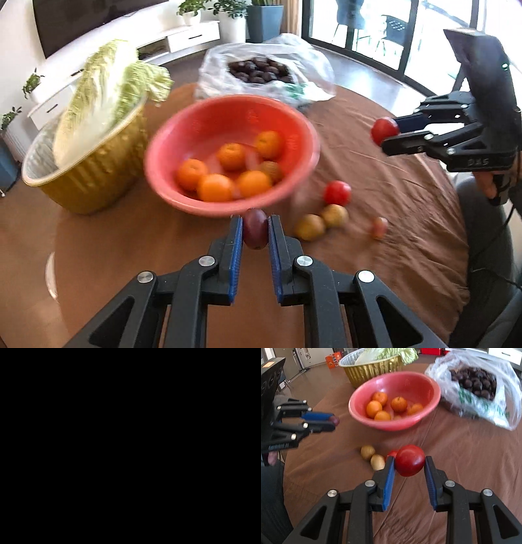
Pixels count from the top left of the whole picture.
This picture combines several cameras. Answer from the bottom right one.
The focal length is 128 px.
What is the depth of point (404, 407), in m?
0.278
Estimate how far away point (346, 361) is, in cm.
39.8
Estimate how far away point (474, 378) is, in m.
0.302
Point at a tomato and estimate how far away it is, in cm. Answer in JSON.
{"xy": [410, 460], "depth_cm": 10.7}
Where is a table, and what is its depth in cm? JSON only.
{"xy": [481, 460], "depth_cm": 19.3}
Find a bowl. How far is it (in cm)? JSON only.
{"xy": [421, 387], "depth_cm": 29.7}
